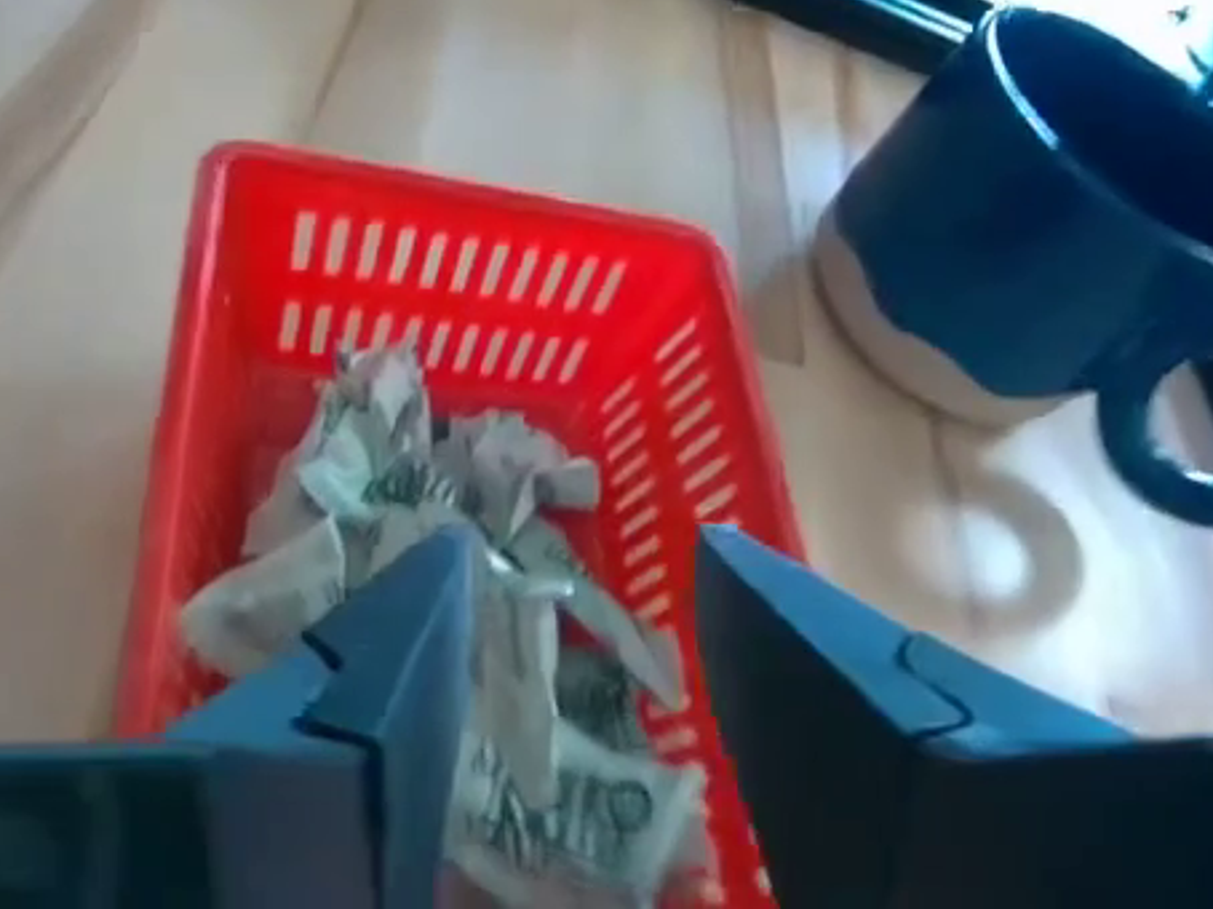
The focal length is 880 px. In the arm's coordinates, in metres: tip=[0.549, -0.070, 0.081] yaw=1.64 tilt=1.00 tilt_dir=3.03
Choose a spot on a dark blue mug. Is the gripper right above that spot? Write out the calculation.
Dark blue mug: pixel (1059, 191)
Where the gripper would land: (494, 698)
Error right in the image: about 0.133 m
Error up in the image: about 0.127 m
Image right, in the arm's axes = (cos(yaw), sin(yaw)) = (cos(1.64), sin(1.64)) = (-0.069, 0.998)
Image up, in the arm's axes = (-sin(yaw), cos(yaw)) = (-0.998, -0.069)
Move = error right * image right + error up * image up = 0.133 * (-0.069, 0.998) + 0.127 * (-0.998, -0.069) = (-0.136, 0.124) m
Target = tip + move = (0.549, -0.070) + (-0.136, 0.124) = (0.413, 0.054) m
Distance to move = sqrt((-0.136)^2 + 0.124^2) = 0.184 m
Lined up (within 0.02 m)? 0.184 >= 0.02, so no
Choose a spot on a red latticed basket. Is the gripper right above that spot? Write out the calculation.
Red latticed basket: pixel (447, 244)
Where the gripper would land: (494, 698)
Error right in the image: about -0.016 m
Error up in the image: about 0.094 m
Image right, in the arm's axes = (cos(yaw), sin(yaw)) = (cos(1.64), sin(1.64)) = (-0.069, 0.998)
Image up, in the arm's axes = (-sin(yaw), cos(yaw)) = (-0.998, -0.069)
Move = error right * image right + error up * image up = -0.016 * (-0.069, 0.998) + 0.094 * (-0.998, -0.069) = (-0.093, -0.022) m
Target = tip + move = (0.549, -0.070) + (-0.093, -0.022) = (0.456, -0.092) m
Distance to move = sqrt((-0.093)^2 + (-0.022)^2) = 0.096 m
Lined up (within 0.02 m)? 0.096 >= 0.02, so no
